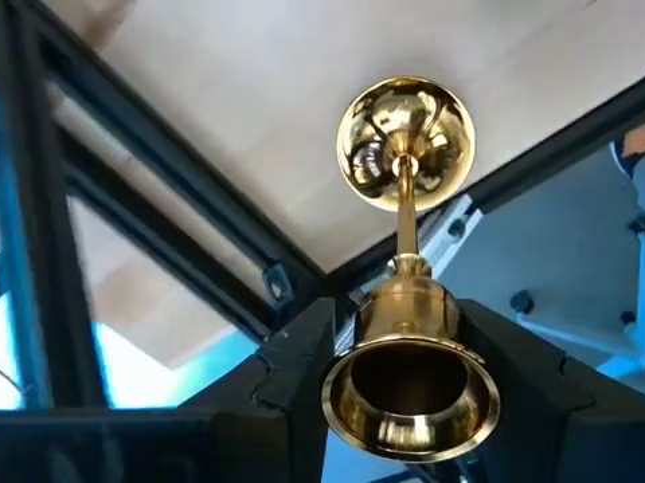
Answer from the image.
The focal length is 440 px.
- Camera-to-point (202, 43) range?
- 231 mm from the camera.
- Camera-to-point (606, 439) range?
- 45 mm from the camera.
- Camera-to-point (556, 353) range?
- 70 mm from the camera.
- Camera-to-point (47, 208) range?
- 180 mm from the camera.
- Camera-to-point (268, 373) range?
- 67 mm from the camera.
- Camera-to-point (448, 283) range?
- 1340 mm from the camera.
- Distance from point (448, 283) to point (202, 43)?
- Approximately 1223 mm.
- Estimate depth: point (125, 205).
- Somewhere near 279 mm.
